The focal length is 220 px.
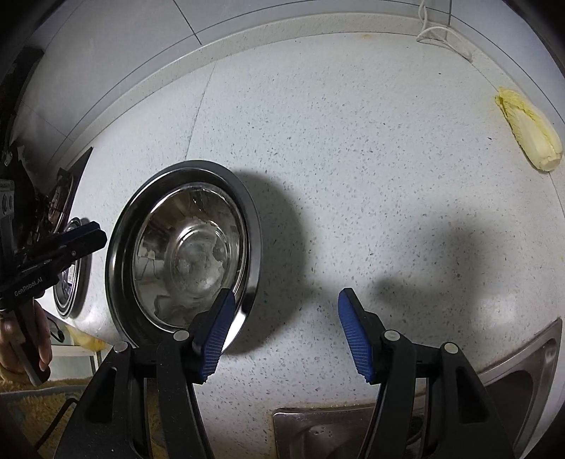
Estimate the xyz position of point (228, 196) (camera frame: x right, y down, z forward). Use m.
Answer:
(-0.041, -0.032, 0.158)

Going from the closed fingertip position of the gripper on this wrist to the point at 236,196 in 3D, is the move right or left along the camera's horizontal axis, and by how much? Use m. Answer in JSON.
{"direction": "left", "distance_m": 0.034}

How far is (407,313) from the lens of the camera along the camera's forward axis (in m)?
0.13

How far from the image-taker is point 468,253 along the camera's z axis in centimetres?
12.7

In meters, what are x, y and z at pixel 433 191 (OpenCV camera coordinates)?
(0.127, -0.040, 0.148)

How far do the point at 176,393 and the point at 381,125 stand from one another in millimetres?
242

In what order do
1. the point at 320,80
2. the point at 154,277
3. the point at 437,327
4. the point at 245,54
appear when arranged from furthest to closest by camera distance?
the point at 245,54, the point at 320,80, the point at 154,277, the point at 437,327

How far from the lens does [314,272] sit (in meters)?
0.16

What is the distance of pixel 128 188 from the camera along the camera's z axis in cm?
25.6

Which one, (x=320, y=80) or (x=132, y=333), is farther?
(x=320, y=80)

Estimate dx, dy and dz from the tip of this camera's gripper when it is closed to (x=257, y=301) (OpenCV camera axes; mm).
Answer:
(-21, 12, 34)

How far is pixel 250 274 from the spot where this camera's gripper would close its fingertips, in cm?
2.6

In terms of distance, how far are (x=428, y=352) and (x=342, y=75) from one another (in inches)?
11.49

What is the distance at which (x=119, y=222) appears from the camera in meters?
0.17

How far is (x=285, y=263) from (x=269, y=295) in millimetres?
27

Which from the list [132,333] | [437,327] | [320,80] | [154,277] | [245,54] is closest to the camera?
[437,327]

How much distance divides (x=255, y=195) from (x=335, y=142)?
90 millimetres

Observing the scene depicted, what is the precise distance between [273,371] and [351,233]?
0.400 feet

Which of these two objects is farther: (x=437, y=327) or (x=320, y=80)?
(x=320, y=80)

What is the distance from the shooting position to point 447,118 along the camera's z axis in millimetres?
160

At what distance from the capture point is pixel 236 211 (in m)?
0.15

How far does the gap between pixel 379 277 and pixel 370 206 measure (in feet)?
0.18

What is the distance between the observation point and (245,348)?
15.4cm

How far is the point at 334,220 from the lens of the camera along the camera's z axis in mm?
164

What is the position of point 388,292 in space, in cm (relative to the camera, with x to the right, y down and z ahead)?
(7.6, 3.8, 14.0)

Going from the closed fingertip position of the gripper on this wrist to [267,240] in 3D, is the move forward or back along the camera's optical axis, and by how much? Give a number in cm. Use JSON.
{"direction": "forward", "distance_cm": 4.6}

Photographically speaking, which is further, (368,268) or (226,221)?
(226,221)
